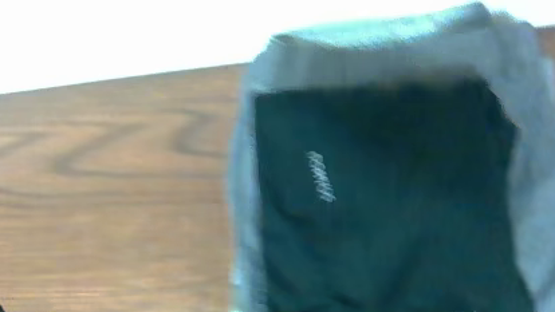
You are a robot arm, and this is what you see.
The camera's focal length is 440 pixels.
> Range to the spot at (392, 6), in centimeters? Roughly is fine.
43 cm.
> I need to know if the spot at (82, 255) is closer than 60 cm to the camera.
Yes.
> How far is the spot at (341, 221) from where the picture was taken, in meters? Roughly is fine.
0.35 m.
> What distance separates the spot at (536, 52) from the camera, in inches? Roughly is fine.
16 in.
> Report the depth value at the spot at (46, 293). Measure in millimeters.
403 mm.
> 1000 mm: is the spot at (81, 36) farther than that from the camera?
No.
